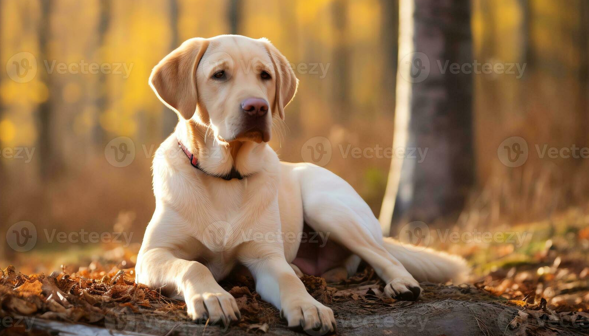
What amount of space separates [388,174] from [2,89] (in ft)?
35.5

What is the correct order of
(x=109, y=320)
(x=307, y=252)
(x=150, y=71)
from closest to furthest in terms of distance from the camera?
(x=109, y=320) < (x=307, y=252) < (x=150, y=71)

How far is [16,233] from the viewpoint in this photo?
800cm

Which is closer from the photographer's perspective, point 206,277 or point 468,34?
point 206,277

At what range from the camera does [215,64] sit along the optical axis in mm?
2843

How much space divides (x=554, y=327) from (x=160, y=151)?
2519 millimetres

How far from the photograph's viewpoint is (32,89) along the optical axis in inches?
499

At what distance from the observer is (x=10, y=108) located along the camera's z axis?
20.4 metres

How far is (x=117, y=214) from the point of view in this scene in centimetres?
900

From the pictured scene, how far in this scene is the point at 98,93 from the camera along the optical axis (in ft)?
63.7

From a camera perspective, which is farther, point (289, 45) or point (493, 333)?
point (289, 45)

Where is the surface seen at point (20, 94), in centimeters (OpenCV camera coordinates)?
(-749, -202, 1302)

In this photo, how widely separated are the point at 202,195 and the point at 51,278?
2.96ft

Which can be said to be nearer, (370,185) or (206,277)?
(206,277)

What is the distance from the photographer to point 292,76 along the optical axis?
3272 millimetres

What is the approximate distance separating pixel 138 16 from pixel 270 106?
62.1 feet

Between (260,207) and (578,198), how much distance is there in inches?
210

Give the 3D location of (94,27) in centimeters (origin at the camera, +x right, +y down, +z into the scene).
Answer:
(-828, -581, 1969)

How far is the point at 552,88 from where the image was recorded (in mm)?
9342

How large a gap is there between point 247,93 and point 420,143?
3535mm

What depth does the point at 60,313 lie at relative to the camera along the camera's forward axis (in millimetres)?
2053

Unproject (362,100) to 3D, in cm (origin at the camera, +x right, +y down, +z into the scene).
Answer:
(338, -334, 2370)

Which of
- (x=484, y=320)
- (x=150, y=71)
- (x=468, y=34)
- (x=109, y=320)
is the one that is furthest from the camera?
(x=150, y=71)
